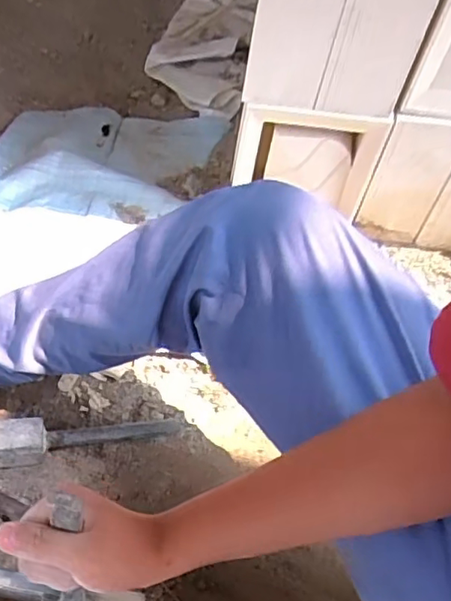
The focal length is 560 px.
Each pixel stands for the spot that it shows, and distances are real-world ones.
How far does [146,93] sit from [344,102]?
1.600 feet

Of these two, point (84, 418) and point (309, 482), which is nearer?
point (309, 482)

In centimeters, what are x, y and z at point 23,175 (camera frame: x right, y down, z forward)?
(-37.4, -21.8, 105.4)

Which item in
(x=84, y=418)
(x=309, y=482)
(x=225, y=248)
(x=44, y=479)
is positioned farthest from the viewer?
(x=84, y=418)

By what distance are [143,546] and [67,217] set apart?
0.775 meters

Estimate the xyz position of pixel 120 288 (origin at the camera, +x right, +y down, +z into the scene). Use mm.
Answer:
(-119, -10, 630)

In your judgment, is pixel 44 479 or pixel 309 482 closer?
pixel 309 482

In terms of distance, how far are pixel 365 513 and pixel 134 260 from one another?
365mm

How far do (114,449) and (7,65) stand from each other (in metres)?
0.965

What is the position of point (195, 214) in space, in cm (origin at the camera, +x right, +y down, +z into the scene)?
(-3.7, -7.7, 59.9)

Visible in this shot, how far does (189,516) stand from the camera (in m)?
0.376

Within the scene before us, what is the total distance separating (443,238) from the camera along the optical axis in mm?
1065

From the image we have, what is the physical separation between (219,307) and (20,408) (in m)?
0.377

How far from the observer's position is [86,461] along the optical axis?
716mm

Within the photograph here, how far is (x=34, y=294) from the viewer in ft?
2.214

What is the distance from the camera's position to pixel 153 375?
0.839 m

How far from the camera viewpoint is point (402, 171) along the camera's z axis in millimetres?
978

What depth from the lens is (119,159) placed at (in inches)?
46.12

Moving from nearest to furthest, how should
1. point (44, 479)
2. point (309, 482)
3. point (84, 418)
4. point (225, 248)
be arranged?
point (309, 482)
point (225, 248)
point (44, 479)
point (84, 418)

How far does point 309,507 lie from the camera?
0.381 metres

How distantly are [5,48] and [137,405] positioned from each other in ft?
3.129

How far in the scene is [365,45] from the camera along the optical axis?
35.70 inches
